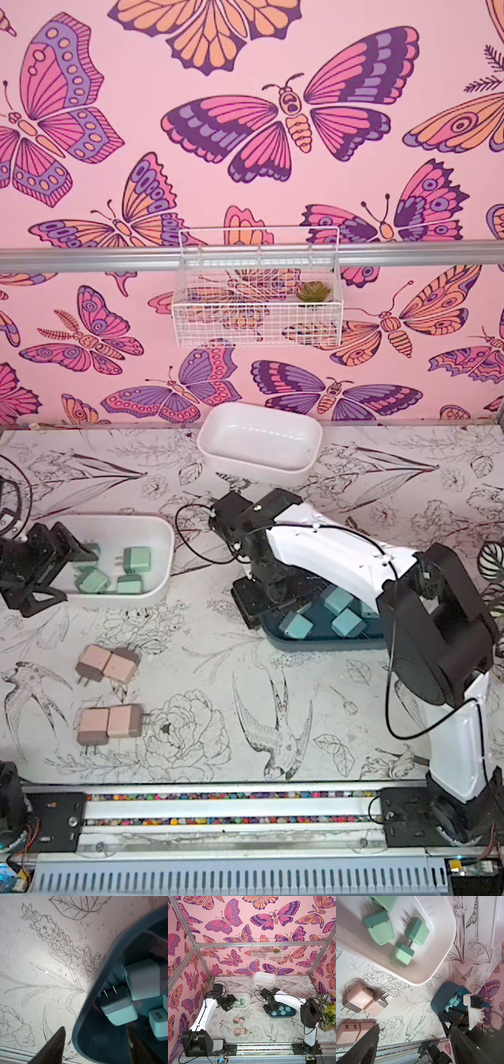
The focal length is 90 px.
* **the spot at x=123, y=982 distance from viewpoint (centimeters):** 13
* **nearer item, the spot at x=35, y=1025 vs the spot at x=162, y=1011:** spot at x=162, y=1011
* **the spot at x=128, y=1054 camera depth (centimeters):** 13
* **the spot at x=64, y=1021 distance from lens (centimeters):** 19
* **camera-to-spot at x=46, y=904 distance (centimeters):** 10
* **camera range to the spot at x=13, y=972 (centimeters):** 15
